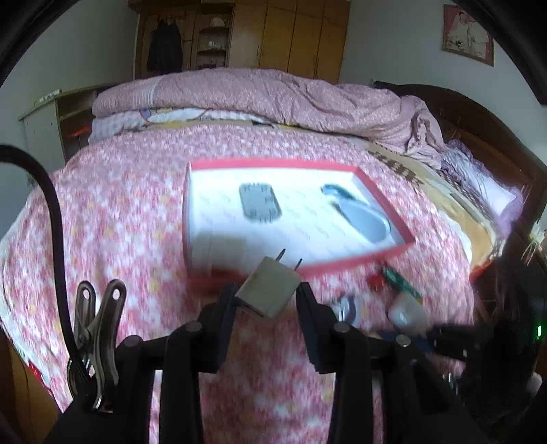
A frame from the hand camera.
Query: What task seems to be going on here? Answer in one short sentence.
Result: A gripper seems to be moving small objects between the bed and the open tray.
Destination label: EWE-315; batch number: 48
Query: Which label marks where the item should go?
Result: EWE-315
Query: Compare the spot at (x=243, y=410) with the rolled quilt at pixel (x=274, y=95): which one is closer to the camera? Reply in plain English.
Result: Closer: the spot at (x=243, y=410)
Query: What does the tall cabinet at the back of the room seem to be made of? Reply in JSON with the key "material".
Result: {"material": "wood"}
Query: Report the depth value at the spot at pixel (x=270, y=290). (in cm) Reply in plain English.
Result: 10.4cm, roughly.
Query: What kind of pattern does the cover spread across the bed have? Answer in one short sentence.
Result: It has a repeating print of small pale and pinkish motifs.
Query: Relative to the camera, is the pink tray at pixel (x=376, y=191) nearer than the spot at (x=247, y=206)? Yes or no?
Result: no
